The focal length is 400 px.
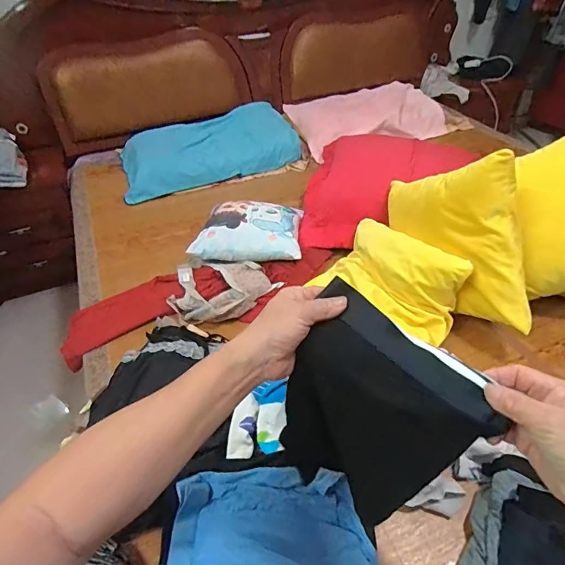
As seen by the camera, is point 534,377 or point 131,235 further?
point 131,235

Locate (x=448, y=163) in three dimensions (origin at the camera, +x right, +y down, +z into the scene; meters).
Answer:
(0.466, -0.336, 1.116)

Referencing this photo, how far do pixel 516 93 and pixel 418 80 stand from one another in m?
0.57

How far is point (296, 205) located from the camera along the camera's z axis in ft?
4.39

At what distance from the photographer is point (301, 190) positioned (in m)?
1.41

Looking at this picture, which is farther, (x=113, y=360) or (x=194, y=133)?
(x=194, y=133)

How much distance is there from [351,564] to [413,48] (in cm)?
217.9

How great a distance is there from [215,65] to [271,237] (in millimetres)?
1088

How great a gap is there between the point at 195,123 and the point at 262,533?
152.5cm

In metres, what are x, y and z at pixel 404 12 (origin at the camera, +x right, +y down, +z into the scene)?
(0.575, -1.277, 1.877)

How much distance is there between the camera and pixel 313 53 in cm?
182.7

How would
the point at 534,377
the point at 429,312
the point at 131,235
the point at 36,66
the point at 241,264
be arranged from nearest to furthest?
the point at 534,377 → the point at 429,312 → the point at 241,264 → the point at 131,235 → the point at 36,66

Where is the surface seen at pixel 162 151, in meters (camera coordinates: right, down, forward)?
(-0.450, -0.491, 1.483)

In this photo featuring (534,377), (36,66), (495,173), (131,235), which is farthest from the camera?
(36,66)

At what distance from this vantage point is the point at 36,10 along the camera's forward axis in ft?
4.50

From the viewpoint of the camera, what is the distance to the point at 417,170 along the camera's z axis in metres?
1.11

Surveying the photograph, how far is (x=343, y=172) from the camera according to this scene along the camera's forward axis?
3.891 ft

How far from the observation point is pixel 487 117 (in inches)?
79.68

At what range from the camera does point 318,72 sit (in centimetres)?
191.1

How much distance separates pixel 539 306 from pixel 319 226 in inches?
23.30

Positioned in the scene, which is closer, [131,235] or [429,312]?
[429,312]

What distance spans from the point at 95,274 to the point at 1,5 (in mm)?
1016

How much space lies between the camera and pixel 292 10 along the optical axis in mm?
1762
